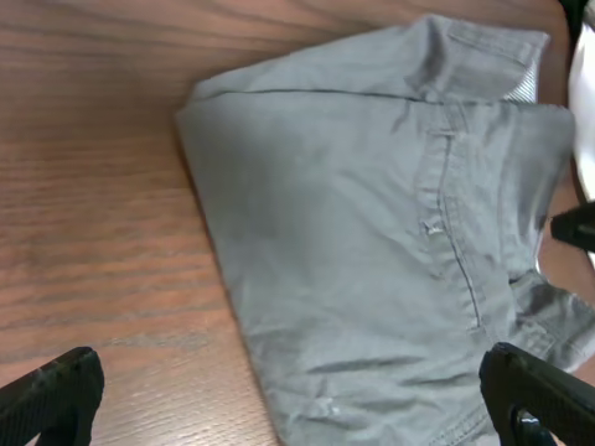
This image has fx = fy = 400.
**Depth reading at the spot at pixel (160, 418) in centimetres? Roughly is fine. Number only.**
23

**How far is the spot at pixel (107, 136) located from the spot at pixel (417, 347) in centimetres? Roughly is fine. Number only.**
26

**Tell me how far it is between the spot at pixel (315, 236) and the spot at pixel (58, 270). In centimetres, please. Roughly is fine. Number only.**
16

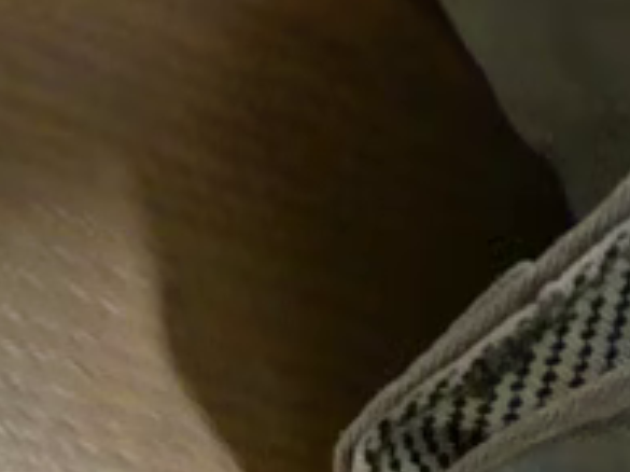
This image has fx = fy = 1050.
**Depth reading at the spot at pixel (344, 95) in centimetres? Roughly is fine. Number only.**
14

**How far is the spot at pixel (285, 366) located from the spot at pixel (502, 14) in centimetres? Roughly is fine. Number only.**
6

**Tell me how far it is between the spot at pixel (153, 373) and the spot at pixel (344, 95). In centimetres, please. Roughly is fine. Number only.**
4

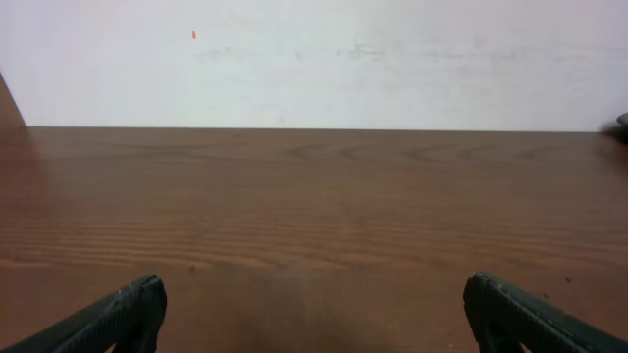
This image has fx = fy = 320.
**Depth reading at the spot at pixel (134, 109) in centimetres? Roughly is fine. Number only.**
59

**How far is the spot at pixel (450, 30) located from the spot at pixel (521, 176) in centimetres? Roughly is fine. Number only.**
26

**Tell me how far it is between the spot at pixel (217, 153) and the spot at pixel (23, 127). In centimetres, please. Roughly is fine. Number only.**
40

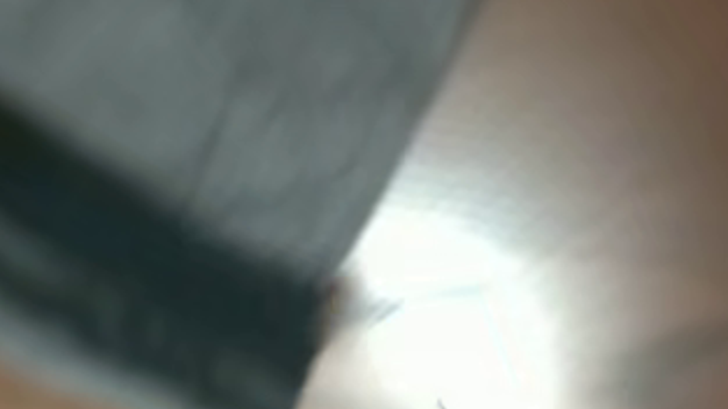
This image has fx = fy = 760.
**Depth reading at the spot at pixel (559, 219) in centimetres? Roughly is fine. Number only.**
22

**How far is the spot at pixel (68, 307) located from the spot at pixel (419, 166) in centimetres? Roughly is fine. Number only.**
15

**Tell me how far it is between the spot at pixel (303, 319) and the spot at pixel (601, 224). In centimetres, please. Roughly is fine. Number only.**
10

